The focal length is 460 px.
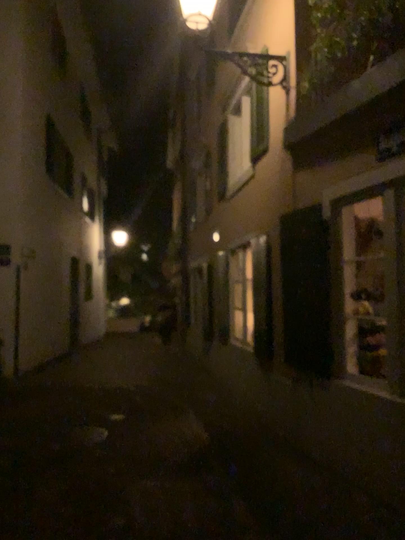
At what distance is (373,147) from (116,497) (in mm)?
3327

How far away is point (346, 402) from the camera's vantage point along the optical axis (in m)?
3.68

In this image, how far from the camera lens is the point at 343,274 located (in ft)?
13.0

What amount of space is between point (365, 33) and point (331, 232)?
153 centimetres

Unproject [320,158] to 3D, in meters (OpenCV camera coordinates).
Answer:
(1.06, -0.94, 4.09)

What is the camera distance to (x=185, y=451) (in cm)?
461

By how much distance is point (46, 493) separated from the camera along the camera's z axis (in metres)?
3.68

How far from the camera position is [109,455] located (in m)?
4.54

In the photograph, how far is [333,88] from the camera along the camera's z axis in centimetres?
381

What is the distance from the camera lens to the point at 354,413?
3.57 meters

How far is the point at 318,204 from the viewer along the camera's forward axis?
4156 millimetres

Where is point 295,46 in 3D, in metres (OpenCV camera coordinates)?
(0.94, -2.18, 4.59)

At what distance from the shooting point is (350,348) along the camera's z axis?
155 inches

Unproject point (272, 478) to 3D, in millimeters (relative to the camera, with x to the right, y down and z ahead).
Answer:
(587, 1788, 3820)

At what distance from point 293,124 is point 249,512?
11.0 ft

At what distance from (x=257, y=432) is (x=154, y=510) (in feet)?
6.11
